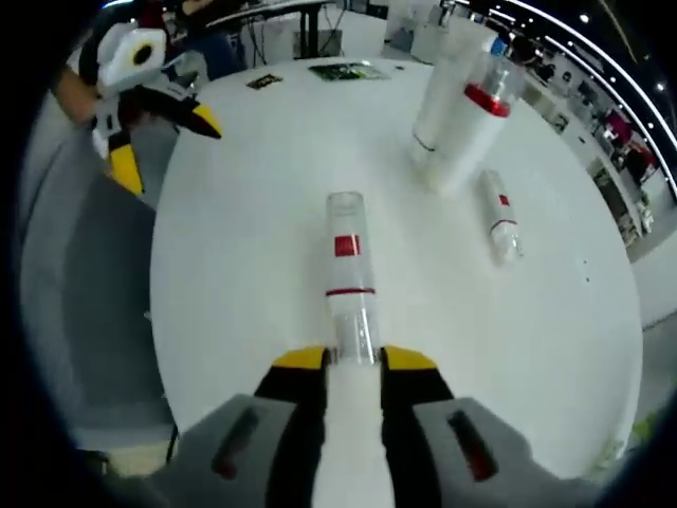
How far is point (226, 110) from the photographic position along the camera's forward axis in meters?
0.280

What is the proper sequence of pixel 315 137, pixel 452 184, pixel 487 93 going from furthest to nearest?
pixel 315 137 → pixel 452 184 → pixel 487 93

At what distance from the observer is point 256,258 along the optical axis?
0.602ft

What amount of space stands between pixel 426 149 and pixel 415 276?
14.4 cm

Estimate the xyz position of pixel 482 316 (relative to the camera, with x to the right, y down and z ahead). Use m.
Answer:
(0.127, 0.067, 0.185)

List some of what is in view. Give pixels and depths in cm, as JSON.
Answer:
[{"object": "red label", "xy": [347, 246], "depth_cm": 12.7}, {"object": "white table", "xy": [264, 212], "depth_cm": 20.4}]

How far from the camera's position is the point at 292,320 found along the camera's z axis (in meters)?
0.166

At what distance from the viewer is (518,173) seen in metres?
0.297

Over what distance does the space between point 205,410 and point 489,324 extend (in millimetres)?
276

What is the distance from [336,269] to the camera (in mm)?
120

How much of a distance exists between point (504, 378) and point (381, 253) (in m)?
0.186

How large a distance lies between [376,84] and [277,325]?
44.9cm

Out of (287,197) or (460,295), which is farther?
(287,197)

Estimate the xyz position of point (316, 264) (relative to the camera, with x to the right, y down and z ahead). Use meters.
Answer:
(-0.032, 0.013, 0.189)

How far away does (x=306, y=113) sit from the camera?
0.923 feet

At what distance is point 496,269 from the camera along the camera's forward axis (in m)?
0.208

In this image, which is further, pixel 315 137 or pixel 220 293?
pixel 315 137

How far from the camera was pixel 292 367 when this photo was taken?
0.085 metres
